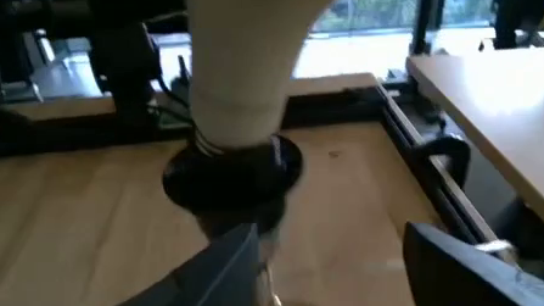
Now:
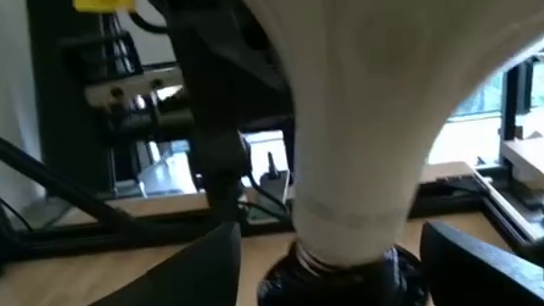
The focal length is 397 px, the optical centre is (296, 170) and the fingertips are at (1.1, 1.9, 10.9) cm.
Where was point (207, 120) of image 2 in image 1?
[106, 13]
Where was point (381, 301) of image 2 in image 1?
[264, 175]
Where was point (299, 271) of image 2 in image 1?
[198, 155]
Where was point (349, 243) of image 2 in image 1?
[235, 128]
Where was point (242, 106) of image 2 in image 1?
out of view
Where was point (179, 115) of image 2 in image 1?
[74, 5]
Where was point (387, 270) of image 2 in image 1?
[269, 153]
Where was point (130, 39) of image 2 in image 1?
out of view
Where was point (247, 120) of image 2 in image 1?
[150, 14]
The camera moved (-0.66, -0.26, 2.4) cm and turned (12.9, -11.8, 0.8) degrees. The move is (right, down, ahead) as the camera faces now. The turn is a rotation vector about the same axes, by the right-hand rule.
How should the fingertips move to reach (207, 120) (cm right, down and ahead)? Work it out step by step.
In image 1: (106, 13)
Lens distortion: small
Without the rotation = (106, 13) rotated by (-12.9, 11.8, -0.8) degrees = (205, 119)
Disparity in x = 205 - 207 = -2 px, too small to triangulate
Estimated depth ≈ 19.1 cm
Right of the camera = (x - centre x) · depth / focal length = (207 - 296) · 19.1 / 397 = -4.3 cm
Down from the camera = (y - centre y) · depth / focal length = (120 - 170) · 19.1 / 397 = -2.4 cm
From the fingertips = (right, down, depth) - fingertips = (-4.3, -2.4, 19.1) - (1.1, 1.9, 10.9) = (-5.4, -4.3, 8.2) cm
Between the fingers? no
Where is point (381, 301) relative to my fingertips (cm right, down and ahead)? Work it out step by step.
In image 1: (264, 175)
Lens distortion: small
Without the rotation = (264, 175) rotated by (-12.9, 11.8, -0.8) degrees = (347, 267)
Disparity in x = 347 - 381 = -34 px
Pixels from centre = 347 - 296 = 51 px
Depth = (focal length · move right - pixels from centre · move ahead) / disparity = (397 · (-0.66) - 51 · 2.4) / (-34) = (-262.02 - 122.4) / (-34) = -384.42 / (-34) = 11.3 cm
Right of the camera = (x - centre x) · depth / focal length = (381 - 296) · 11.3 / 397 = 2.4 cm
Down from the camera = (y - centre y) · depth / focal length = (301 - 170) · 11.3 / 397 = 3.7 cm
From the fingertips = (right, down, depth) - fingertips = (2.4, 3.7, 11.3) - (1.1, 1.9, 10.9) = (1.3, 1.8, 0.4) cm
Between the fingers? no
